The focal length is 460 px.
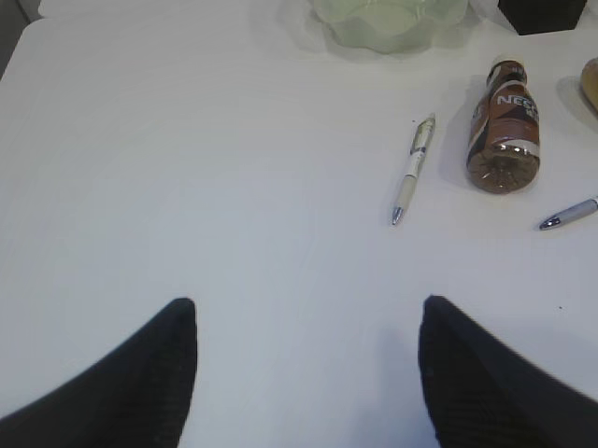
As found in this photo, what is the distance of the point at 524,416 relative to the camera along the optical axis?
0.069m

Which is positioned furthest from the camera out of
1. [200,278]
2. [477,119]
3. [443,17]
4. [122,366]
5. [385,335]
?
[443,17]

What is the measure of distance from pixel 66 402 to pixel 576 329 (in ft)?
1.186

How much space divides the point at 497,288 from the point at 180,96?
1.253 ft

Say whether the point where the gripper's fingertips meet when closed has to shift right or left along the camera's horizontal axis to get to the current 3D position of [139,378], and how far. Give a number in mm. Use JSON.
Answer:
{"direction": "left", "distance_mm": 31}

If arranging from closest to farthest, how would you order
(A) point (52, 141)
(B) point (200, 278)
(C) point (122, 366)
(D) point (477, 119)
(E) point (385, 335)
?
(C) point (122, 366)
(E) point (385, 335)
(B) point (200, 278)
(D) point (477, 119)
(A) point (52, 141)

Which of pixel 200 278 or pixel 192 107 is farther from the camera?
pixel 192 107

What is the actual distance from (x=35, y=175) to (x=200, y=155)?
6.42 inches

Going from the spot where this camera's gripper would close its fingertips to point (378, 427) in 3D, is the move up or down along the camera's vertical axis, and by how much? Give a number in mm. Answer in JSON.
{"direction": "down", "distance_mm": 113}

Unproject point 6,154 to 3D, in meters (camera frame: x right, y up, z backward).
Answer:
(-0.303, 0.056, -0.480)

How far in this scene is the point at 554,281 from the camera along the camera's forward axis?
363 millimetres

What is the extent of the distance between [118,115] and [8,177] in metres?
0.124

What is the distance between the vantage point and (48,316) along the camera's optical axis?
365 millimetres

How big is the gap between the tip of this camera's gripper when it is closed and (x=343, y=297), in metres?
0.246

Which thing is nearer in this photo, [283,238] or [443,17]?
[283,238]

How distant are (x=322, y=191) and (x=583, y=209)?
0.223 meters

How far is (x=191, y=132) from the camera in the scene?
0.487 m

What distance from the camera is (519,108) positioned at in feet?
1.316

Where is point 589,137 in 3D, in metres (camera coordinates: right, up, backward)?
(0.284, 0.070, -0.455)

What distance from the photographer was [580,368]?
0.322m

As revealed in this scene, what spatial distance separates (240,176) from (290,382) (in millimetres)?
201

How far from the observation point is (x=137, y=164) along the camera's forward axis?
0.462 m

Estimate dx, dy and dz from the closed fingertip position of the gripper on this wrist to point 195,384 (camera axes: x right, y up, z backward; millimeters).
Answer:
(-76, -93, -207)

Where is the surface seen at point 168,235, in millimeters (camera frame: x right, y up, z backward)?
(-116, -24, -407)

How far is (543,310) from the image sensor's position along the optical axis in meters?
0.349

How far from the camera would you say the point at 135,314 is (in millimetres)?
362

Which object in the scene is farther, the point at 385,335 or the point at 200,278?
the point at 200,278
